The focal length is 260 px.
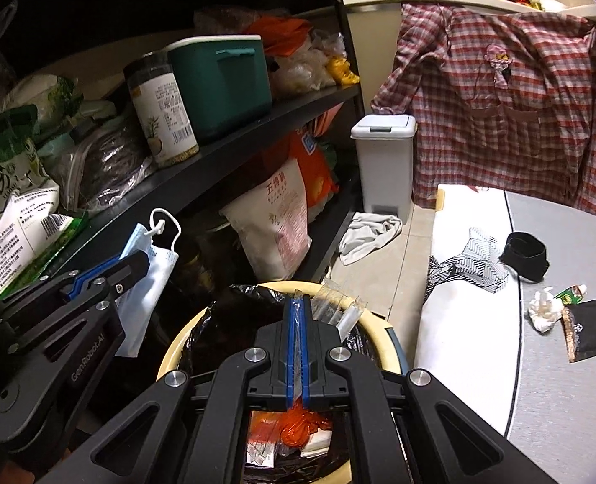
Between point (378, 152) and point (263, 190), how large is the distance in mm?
425

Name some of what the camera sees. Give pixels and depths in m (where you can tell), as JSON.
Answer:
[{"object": "clear crinkled plastic wrapper", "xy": [334, 303]}, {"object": "black fabric band", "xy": [524, 255]}, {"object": "grey table", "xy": [556, 408]}, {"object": "flat black pouch", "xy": [589, 332]}, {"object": "white cloth", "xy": [463, 324], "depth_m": 0.206}, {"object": "crumpled white tissue", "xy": [542, 313]}]

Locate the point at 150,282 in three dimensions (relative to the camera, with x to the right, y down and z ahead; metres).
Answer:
(-0.105, 0.029, 0.160)

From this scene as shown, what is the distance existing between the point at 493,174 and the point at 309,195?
0.703 metres

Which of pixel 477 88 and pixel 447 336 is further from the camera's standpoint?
pixel 477 88

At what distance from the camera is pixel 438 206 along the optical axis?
36.1 cm

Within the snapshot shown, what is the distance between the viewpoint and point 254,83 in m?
0.385

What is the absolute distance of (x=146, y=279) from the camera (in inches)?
6.23

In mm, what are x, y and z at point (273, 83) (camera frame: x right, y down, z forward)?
(-63, -420, 587)

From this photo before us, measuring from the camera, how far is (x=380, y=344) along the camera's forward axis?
245mm

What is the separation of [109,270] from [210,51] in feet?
1.080

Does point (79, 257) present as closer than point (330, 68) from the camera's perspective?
Yes

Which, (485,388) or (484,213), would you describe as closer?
(485,388)

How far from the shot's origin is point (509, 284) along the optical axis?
0.224 meters

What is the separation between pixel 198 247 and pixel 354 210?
570mm

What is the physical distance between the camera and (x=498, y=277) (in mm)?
235

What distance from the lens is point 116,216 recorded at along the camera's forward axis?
19.9 centimetres

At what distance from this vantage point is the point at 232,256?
0.532 m
